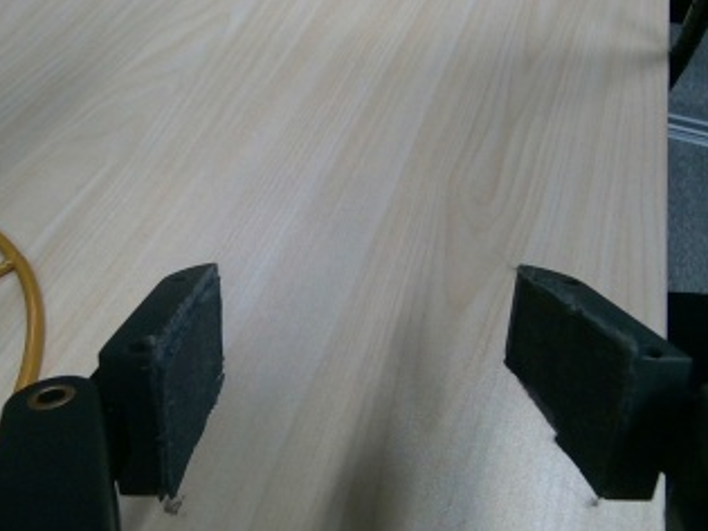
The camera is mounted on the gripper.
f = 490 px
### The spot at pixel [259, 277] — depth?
~17.9 cm

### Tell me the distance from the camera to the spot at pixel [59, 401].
~6.4 cm

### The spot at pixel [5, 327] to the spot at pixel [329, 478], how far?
~12.3 cm

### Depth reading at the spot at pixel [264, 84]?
~24.3 cm

